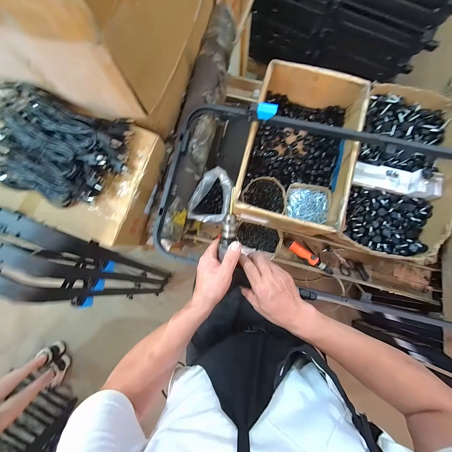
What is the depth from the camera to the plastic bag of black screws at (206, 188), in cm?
69.8
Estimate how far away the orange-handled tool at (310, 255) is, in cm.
76.5
